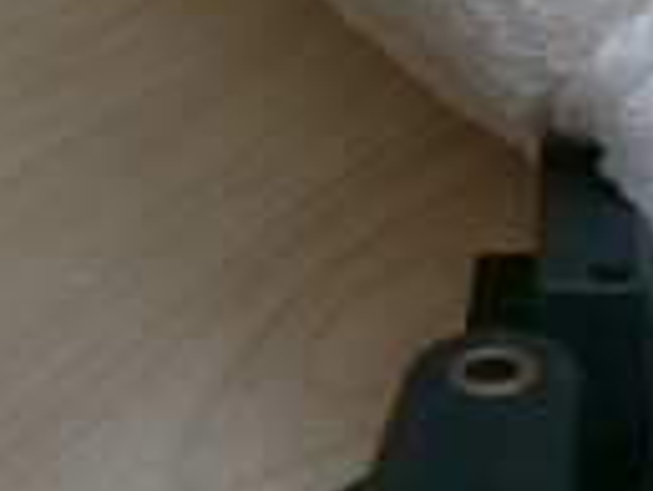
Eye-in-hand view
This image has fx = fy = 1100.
What's the camera's distance to the surface at (x=427, y=407)?
(1) 41.6 centimeters
(2) 22.9 centimeters
(3) 6.9 centimeters
(4) 12.6 centimeters
Answer: (3) 6.9 centimeters
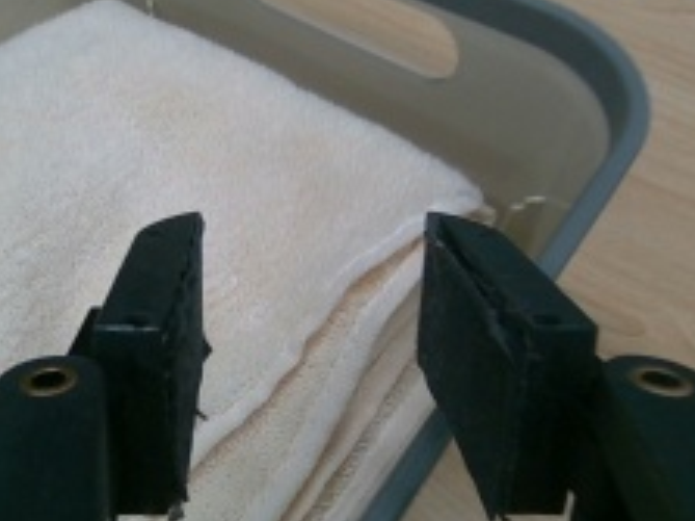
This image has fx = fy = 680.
What's the camera's distance to the surface at (x=232, y=82)?
(1) 18.9 centimeters
(2) 6.5 centimeters
(3) 3.8 centimeters
(4) 11.0 centimeters
Answer: (1) 18.9 centimeters
